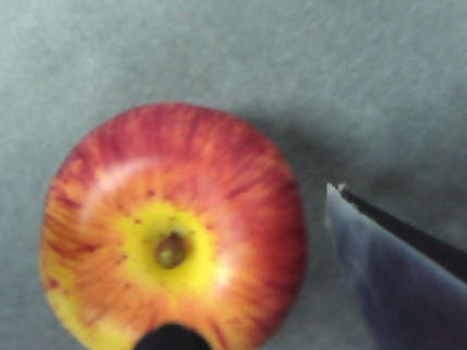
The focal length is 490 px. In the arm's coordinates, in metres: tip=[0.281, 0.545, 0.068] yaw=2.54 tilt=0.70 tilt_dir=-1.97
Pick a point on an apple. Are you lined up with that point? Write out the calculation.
Apple: at (172, 225)
Spot straight below the gripper: (164, 199)
Gap right in the image: about 0.004 m
Gap up in the image: about -0.008 m
Image right, in the arm's axes = (cos(yaw), sin(yaw)) = (cos(2.54), sin(2.54)) = (-0.824, 0.566)
Image up, in the arm's axes = (-sin(yaw), cos(yaw)) = (-0.566, -0.824)
Move = gap right * image right + gap up * image up = 0.004 * (-0.824, 0.566) + (-0.008) * (-0.566, -0.824) = (0.001, 0.009) m
Goal = tip + move = (0.281, 0.545) + (0.001, 0.009) = (0.282, 0.554) m
Length of the move = sqrt(0.001^2 + 0.009^2) = 0.009 m
Lined up (within 0.02 m)? 0.009 < 0.02, so yes
